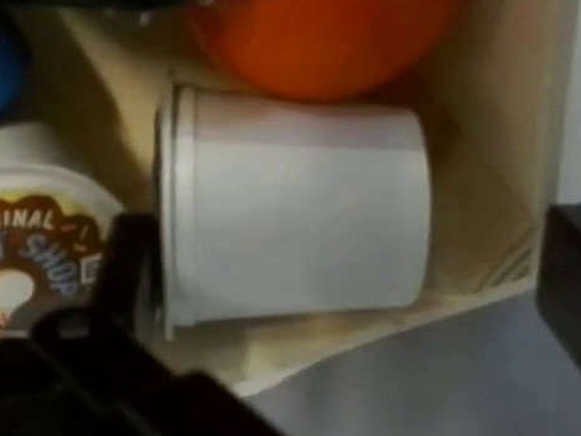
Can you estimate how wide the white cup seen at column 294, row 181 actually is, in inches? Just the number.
1.8

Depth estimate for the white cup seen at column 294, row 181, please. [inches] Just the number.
6.1

